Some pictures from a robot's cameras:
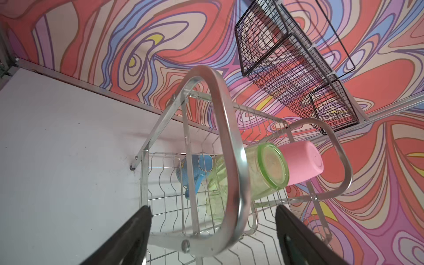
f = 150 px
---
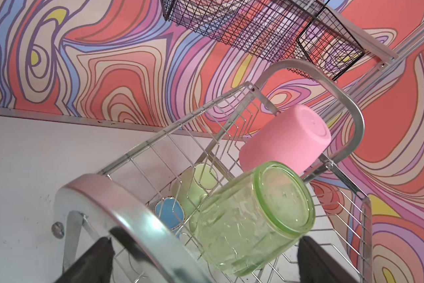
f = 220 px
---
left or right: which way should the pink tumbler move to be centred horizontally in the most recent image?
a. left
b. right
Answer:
a
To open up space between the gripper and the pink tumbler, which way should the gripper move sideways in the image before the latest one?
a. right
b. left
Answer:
b
